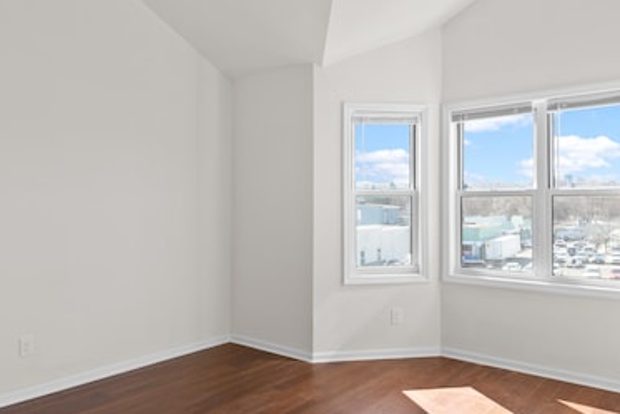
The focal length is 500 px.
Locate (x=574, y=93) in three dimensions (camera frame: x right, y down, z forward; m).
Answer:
(1.87, -0.80, 3.36)

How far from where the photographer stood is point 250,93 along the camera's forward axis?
14.9 ft

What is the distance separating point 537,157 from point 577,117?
15.5 inches

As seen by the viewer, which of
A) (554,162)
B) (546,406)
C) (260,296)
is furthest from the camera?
(260,296)

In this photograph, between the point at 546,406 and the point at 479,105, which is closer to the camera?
the point at 546,406

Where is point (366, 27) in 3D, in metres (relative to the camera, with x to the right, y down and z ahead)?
(0.43, -1.33, 3.66)

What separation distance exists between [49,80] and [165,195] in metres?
1.18

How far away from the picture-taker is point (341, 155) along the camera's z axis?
4.09 m

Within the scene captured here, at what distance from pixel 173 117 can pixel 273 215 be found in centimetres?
116

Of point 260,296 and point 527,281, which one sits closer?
point 527,281

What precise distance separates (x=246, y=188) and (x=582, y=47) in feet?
9.57

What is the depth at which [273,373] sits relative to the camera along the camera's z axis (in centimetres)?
382

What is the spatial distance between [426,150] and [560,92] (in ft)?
3.62

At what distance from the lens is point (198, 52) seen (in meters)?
4.43

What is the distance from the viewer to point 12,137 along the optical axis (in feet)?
11.2

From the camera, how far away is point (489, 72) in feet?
12.4

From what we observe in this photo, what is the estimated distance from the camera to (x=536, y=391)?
3.25 meters

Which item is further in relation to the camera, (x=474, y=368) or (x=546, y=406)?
(x=474, y=368)

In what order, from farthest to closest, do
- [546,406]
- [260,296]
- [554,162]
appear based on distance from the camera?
[260,296]
[554,162]
[546,406]

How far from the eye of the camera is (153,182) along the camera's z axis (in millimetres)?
4182

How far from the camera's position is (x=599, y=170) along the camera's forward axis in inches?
133

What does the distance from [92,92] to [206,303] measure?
1.97 metres

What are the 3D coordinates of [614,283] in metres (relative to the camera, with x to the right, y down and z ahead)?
(2.08, 0.52, 3.26)
